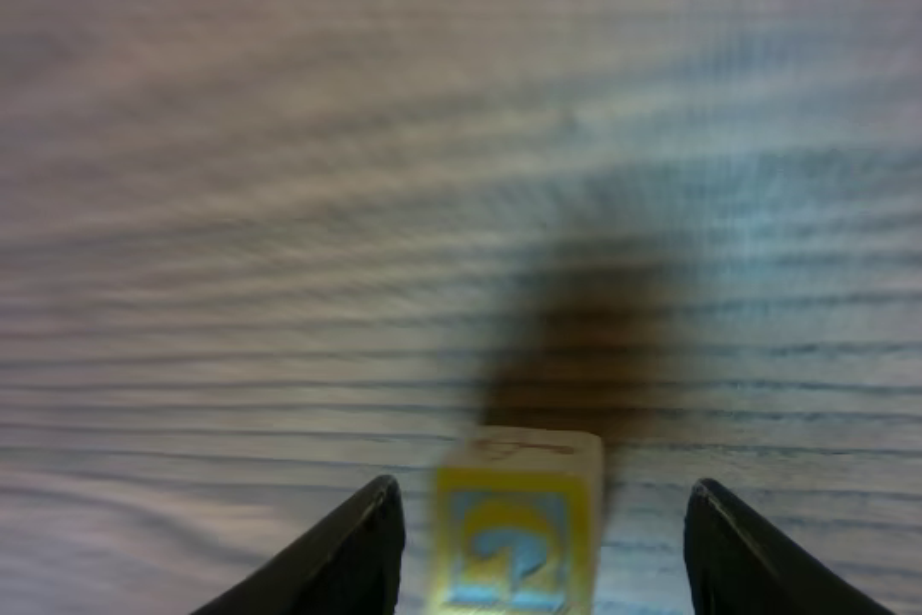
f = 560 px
Compute the x-y correction (gripper frame, no approach) needed to point the gripper at the yellow-topped cube at [521, 477]. Report lengths in mm. Just the number. Use signs: + is right and up.
-3, 4
What's the depth to the yellow-topped cube at [521, 477] (mm)? Just the number.
97
